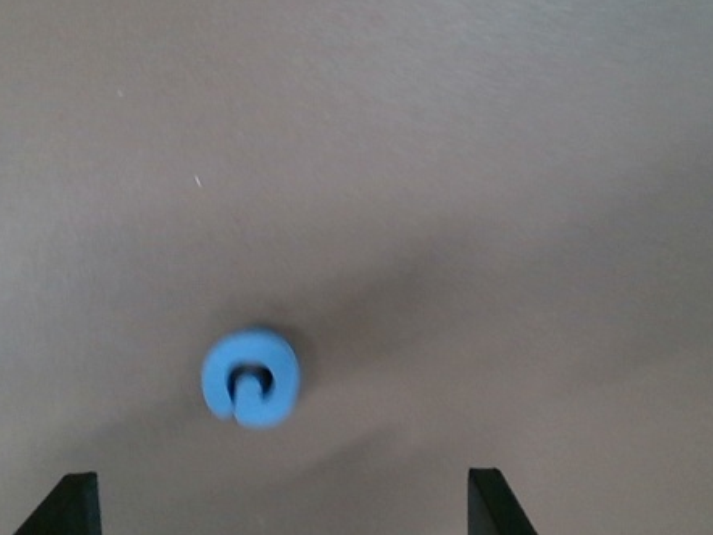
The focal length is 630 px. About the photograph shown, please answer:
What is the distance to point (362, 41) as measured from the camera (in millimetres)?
190

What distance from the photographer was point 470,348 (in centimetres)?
20.9

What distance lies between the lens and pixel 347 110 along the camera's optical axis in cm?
19.4

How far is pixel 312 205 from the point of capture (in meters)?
0.199

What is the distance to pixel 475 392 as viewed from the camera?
21.2cm

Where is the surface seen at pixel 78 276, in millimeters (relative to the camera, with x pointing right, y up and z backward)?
(-93, -3, -204)

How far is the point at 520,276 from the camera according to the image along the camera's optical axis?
8.04 inches

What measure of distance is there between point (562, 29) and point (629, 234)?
0.221 feet

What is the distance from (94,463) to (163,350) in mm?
50

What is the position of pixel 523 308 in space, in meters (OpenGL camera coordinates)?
(0.054, -0.013, -0.206)

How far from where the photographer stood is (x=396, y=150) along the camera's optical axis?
196 millimetres

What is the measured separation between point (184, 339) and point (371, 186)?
8.1 cm

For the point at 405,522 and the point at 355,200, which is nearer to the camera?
the point at 355,200

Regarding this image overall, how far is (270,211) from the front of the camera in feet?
0.655

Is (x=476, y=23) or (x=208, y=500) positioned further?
(x=208, y=500)

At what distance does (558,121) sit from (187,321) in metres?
0.135
